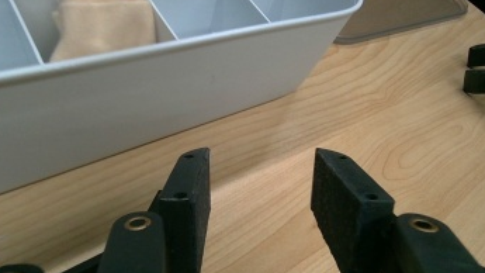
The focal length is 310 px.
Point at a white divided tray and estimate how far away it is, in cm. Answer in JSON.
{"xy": [35, 117], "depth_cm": 11.1}
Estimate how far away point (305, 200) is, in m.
0.192
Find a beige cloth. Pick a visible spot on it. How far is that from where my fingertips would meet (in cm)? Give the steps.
Where the fingertips would meet: at (260, 161), depth ≈ 11.2 cm
Beige cloth: at (103, 17), depth ≈ 14.7 cm
Forward = object depth - fingertip depth = 14.7 - 11.2 = 3.5 cm
Right of the fingertips ≈ -7.3 cm
Down from the fingertips ≈ -6.9 cm
Distance = √(forward² + right² + down²) = √(3.5² + (-7.3)² + (-6.9)²) = 10.6 cm
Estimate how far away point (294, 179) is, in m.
0.198
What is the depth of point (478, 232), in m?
0.219
